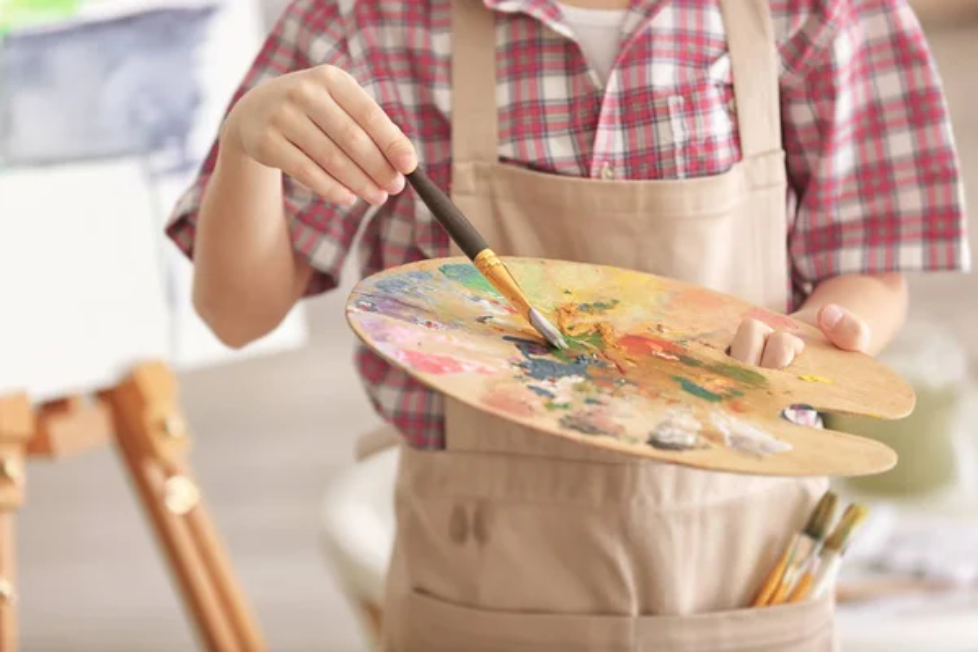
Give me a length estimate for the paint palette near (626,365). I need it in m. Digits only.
0.37
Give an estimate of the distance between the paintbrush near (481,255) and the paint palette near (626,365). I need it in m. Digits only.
0.12
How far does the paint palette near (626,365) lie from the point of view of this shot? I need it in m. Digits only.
1.33
